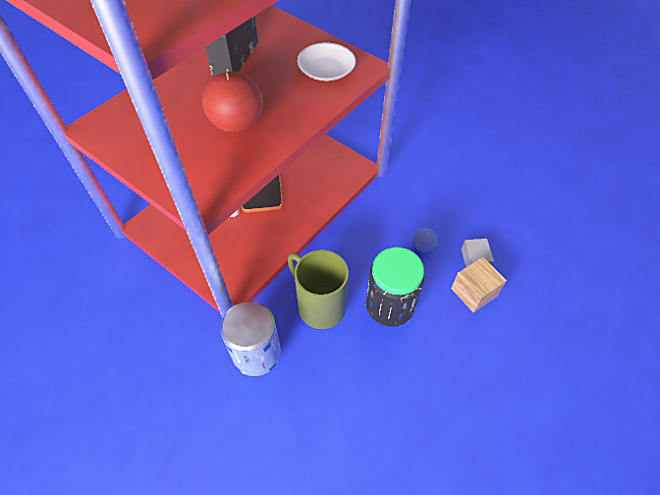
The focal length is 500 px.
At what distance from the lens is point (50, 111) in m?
0.658

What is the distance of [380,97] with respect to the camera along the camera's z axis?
1.105 metres

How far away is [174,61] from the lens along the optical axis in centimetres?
43.4

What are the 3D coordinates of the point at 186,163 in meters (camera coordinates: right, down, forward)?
(-0.189, -0.111, 0.662)

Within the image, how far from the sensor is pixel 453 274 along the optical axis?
854 millimetres

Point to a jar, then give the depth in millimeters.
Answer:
(394, 286), 703 millimeters

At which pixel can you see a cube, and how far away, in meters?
(478, 284), 0.780 meters

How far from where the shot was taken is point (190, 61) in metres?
0.779

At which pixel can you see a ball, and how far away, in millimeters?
[425, 240], 846 millimeters

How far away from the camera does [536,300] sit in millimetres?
826

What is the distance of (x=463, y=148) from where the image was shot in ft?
3.343

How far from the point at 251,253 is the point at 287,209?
0.364 feet

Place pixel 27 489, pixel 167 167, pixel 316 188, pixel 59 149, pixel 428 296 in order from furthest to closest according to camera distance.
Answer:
pixel 59 149 → pixel 316 188 → pixel 428 296 → pixel 27 489 → pixel 167 167

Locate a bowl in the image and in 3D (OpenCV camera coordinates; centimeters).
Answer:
[326, 61], at (-0.5, -29.0, 77.5)

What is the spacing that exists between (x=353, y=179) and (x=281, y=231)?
0.585ft

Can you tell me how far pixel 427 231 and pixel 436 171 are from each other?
0.186m

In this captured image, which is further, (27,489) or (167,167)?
(27,489)

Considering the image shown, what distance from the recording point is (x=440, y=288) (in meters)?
0.839

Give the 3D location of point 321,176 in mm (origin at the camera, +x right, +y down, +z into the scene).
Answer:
(-15, -136, 955)

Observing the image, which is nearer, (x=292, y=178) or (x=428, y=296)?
(x=428, y=296)

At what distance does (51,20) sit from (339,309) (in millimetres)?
506
